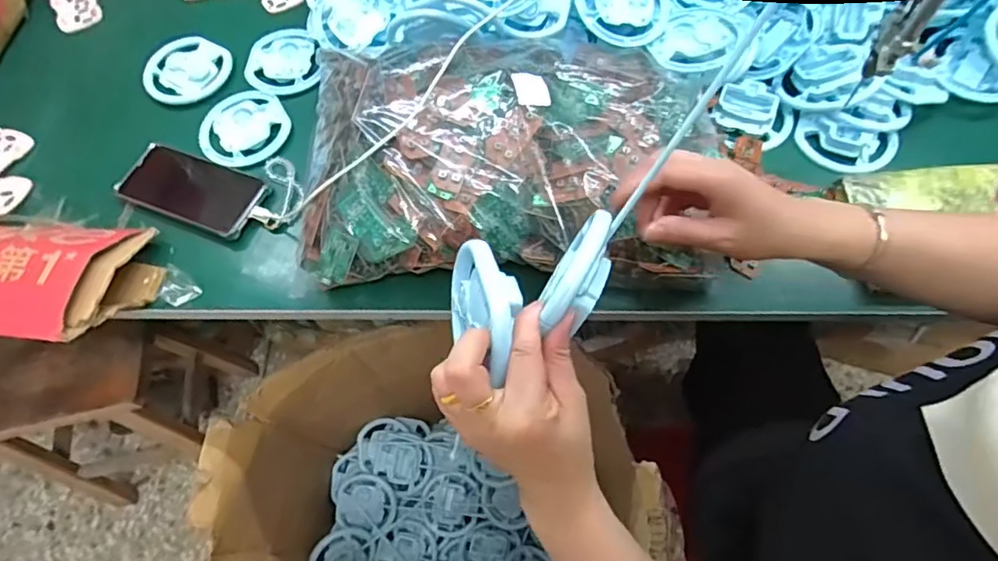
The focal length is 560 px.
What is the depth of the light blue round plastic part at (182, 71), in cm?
70.9
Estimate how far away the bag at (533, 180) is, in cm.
56.6
